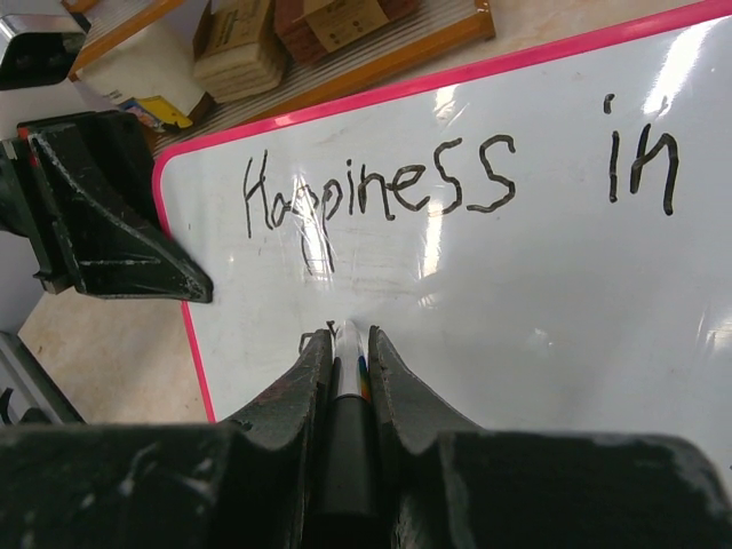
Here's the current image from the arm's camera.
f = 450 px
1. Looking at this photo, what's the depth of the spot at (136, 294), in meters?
0.273 meters
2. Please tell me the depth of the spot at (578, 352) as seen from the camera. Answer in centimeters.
17.6 centimeters
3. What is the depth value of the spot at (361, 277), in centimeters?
21.6 centimeters
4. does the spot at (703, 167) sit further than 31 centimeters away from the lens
no
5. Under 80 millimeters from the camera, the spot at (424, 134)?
no
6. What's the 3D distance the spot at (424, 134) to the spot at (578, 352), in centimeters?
10.7 centimeters
